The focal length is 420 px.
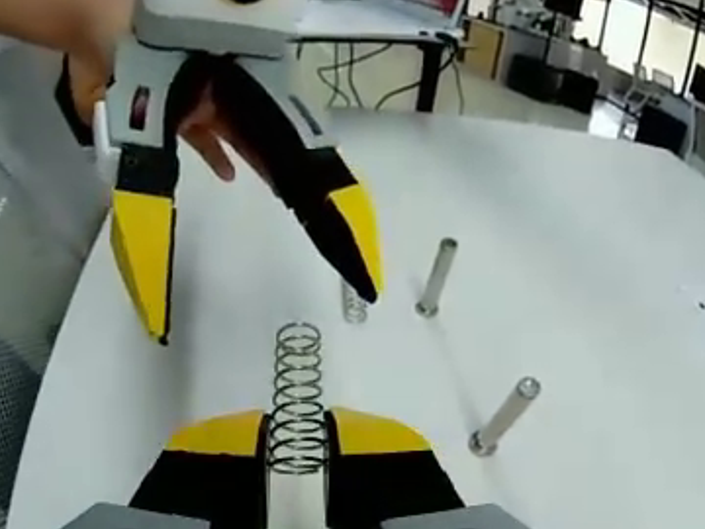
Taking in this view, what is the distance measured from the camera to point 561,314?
30.1 cm

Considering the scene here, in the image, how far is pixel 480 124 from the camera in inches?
26.18

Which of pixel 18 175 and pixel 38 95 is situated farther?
pixel 38 95

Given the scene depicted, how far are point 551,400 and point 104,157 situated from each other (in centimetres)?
27.3

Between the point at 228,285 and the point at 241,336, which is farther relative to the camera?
the point at 228,285

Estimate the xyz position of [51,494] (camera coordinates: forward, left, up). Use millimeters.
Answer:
(136, 135, -116)

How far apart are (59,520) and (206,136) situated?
22.0 centimetres

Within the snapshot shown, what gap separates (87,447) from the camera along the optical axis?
163 mm

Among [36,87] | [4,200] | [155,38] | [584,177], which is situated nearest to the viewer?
[155,38]

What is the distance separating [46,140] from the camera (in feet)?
0.861

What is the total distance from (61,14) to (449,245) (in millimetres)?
275

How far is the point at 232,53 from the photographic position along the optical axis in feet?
0.561

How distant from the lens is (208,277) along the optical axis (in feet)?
0.916

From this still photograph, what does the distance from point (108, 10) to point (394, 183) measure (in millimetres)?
327

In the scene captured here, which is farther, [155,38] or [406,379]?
[406,379]

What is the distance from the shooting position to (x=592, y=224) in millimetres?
433

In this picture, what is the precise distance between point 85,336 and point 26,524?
0.419ft

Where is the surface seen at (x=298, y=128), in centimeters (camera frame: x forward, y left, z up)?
(16.8, 2.2, 5.8)

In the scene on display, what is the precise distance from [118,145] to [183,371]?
13.7 centimetres

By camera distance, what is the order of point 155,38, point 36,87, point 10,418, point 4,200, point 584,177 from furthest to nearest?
point 584,177 → point 36,87 → point 4,200 → point 10,418 → point 155,38

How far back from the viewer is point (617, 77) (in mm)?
4353

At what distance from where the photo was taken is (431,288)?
0.273m

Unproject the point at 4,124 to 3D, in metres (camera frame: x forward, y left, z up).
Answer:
(0.214, 0.254, 0.101)
